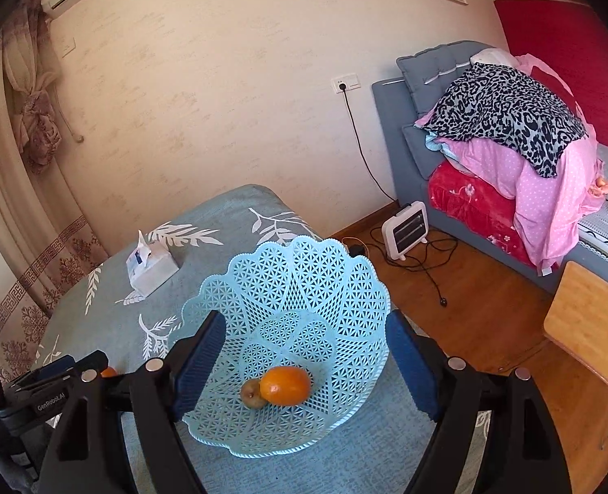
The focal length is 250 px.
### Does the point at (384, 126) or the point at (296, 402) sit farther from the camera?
The point at (384, 126).

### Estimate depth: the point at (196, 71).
0.870 m.

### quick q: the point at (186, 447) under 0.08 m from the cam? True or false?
False.

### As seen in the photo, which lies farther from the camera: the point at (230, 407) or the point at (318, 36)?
The point at (318, 36).

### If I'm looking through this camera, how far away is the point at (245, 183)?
1.196 m.

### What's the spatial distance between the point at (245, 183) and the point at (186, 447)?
1.165 m.

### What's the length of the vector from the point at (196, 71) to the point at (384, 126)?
1.082 m.

